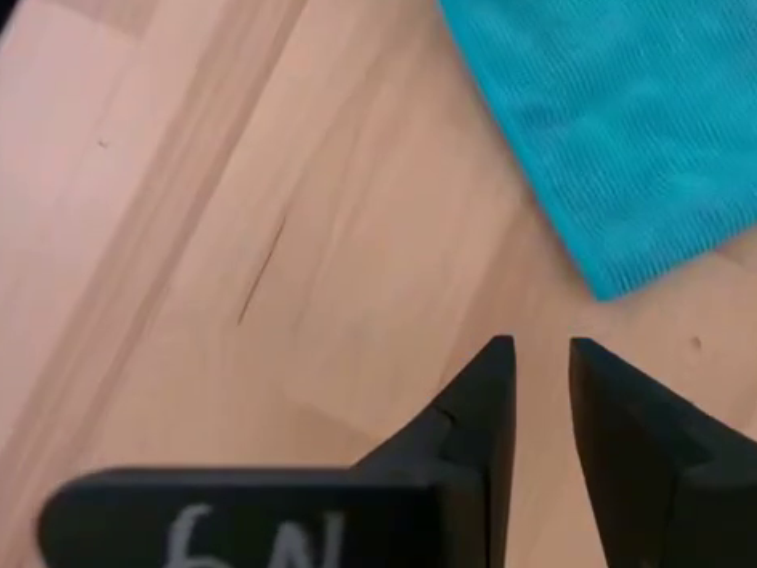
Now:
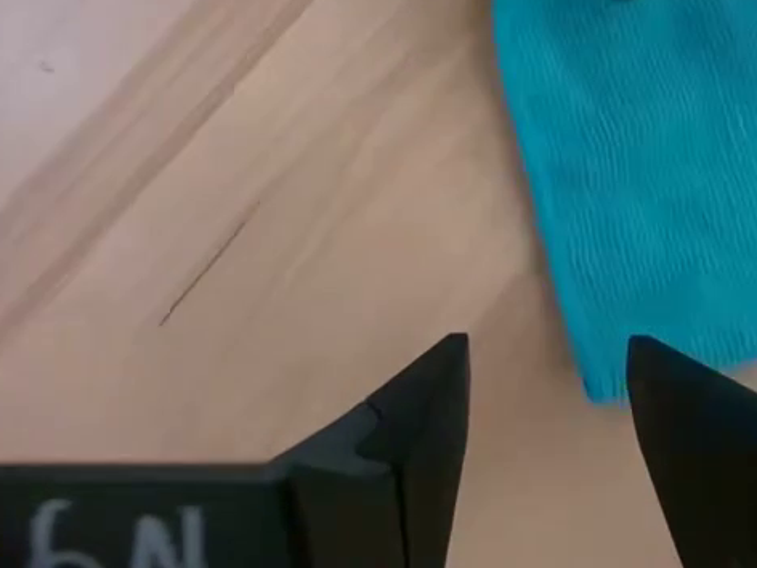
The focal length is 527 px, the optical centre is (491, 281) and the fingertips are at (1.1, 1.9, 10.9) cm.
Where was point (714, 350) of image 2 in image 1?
[698, 236]
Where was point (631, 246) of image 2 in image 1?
[604, 163]
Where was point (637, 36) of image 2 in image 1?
out of view
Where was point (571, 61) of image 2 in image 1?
[516, 16]
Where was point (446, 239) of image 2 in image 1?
[446, 199]
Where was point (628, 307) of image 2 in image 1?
[614, 215]
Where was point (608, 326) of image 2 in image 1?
[600, 236]
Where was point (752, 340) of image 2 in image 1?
[729, 218]
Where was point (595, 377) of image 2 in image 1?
[598, 279]
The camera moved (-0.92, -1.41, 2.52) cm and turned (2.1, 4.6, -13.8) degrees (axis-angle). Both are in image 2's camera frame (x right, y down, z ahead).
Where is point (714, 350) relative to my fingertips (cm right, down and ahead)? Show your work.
In image 1: (698, 236)
Lens distortion: small
With the camera's turn undone = (698, 236) rotated by (-2.1, -4.6, 13.8) degrees = (653, 300)
Parallax in x = 653 - 714 = -61 px
Pixels from centre = 653 - 491 = 162 px
Depth = (focal length * move right - pixels from centre * move ahead) / parallax = (527 * (-0.92) - 162 * 2.52) / (-61) = (-484.84 - 408.24) / (-61) = -893.08 / (-61) = 14.6 cm
Right of the camera = (x - centre x) * depth / focal length = (714 - 491) * 14.6 / 527 = 6.2 cm
Down from the camera = (y - centre y) * depth / focal length = (350 - 281) * 14.6 / 527 = 1.9 cm
From the fingertips = (right, down, depth) - fingertips = (6.2, 1.9, 14.6) - (1.1, 1.9, 10.9) = (5.1, 0.0, 3.7) cm
Between the fingers? no
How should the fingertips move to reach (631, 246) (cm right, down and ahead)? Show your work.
In image 1: (604, 163)
Lens distortion: small
With the camera's turn undone = (604, 163) rotated by (-2.1, -4.6, 13.8) degrees = (582, 209)
Parallax in x = 582 - 631 = -49 px
Pixels from centre = 582 - 491 = 91 px
Depth = (focal length * move right - pixels from centre * move ahead) / parallax = (527 * (-0.92) - 91 * 2.52) / (-49) = (-484.84 - 229.32) / (-49) = -714.16 / (-49) = 14.6 cm
Right of the camera = (x - centre x) * depth / focal length = (631 - 491) * 14.6 / 527 = 3.9 cm
Down from the camera = (y - centre y) * depth / focal length = (246 - 281) * 14.6 / 527 = -1.0 cm
From the fingertips = (right, down, depth) - fingertips = (3.9, -1.0, 14.6) - (1.1, 1.9, 10.9) = (2.8, -2.9, 3.7) cm
Between the fingers? no
